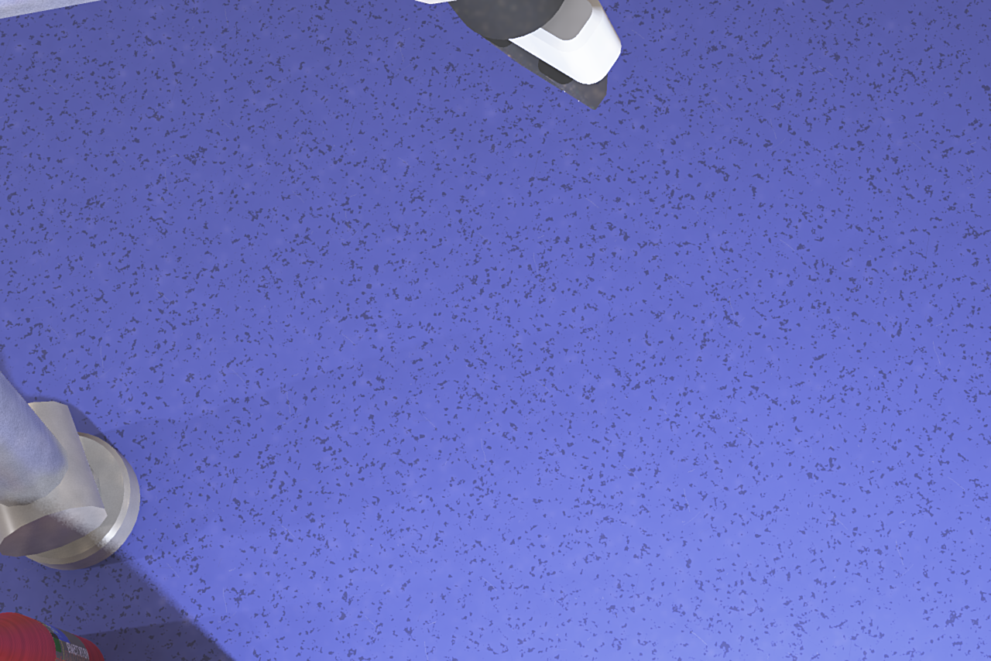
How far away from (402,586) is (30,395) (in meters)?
0.372

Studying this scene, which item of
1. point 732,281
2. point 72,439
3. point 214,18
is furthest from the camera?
point 214,18

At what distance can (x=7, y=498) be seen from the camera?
1.094 meters

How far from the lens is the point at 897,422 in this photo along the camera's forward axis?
1.223 metres

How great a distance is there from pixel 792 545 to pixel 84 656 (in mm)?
571

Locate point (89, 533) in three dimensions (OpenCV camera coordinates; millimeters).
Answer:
(-332, 166, 1207)

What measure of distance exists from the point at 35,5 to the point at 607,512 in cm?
72.5

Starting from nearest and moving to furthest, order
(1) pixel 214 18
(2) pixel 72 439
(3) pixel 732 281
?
1. (2) pixel 72 439
2. (3) pixel 732 281
3. (1) pixel 214 18

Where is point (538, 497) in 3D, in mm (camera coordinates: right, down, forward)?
(36, 139, 1225)

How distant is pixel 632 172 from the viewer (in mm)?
1314

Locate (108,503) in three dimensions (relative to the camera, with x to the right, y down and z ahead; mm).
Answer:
(-319, 142, 1214)

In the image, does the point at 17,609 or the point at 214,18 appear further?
the point at 214,18

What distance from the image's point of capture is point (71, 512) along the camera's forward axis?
44.29 inches

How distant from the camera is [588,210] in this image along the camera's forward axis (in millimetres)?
1305

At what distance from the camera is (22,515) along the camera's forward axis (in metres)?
1.110

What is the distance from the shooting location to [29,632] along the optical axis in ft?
3.500

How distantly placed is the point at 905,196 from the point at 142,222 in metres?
0.679

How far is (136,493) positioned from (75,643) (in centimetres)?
14.1

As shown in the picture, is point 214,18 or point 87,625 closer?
point 87,625

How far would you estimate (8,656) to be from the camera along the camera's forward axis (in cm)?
104.1

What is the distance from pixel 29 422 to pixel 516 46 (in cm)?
43.9

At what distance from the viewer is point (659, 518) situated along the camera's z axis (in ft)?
3.974

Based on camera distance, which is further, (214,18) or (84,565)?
(214,18)
